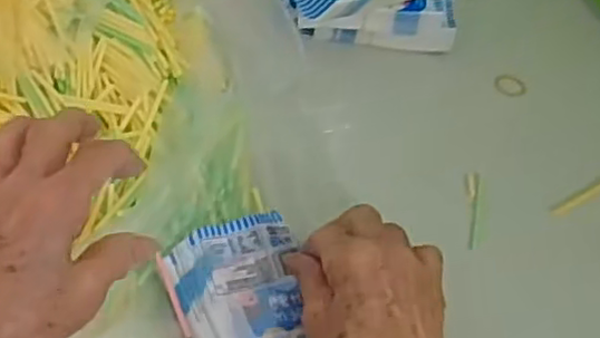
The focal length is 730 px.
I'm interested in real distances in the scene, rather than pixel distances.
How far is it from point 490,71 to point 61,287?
41.6cm

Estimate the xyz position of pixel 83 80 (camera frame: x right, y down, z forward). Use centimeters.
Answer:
(-15.0, -6.2, 49.1)

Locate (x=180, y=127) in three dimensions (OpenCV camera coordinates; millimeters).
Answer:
(-78, -27, 466)

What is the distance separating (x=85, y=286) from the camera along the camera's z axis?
0.947ft

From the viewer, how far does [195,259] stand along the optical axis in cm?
42.4

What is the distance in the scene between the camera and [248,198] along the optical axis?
471 millimetres

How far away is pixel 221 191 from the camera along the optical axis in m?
0.462

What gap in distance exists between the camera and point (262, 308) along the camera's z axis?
425 mm

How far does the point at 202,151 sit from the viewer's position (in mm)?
461

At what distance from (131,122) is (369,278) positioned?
199 mm

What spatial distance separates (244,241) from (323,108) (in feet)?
0.430

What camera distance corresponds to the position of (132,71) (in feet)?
1.648

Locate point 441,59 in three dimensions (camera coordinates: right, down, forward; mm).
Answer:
(104, -83, 604)

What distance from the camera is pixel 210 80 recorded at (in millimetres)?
504

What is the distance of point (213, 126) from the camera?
472 millimetres
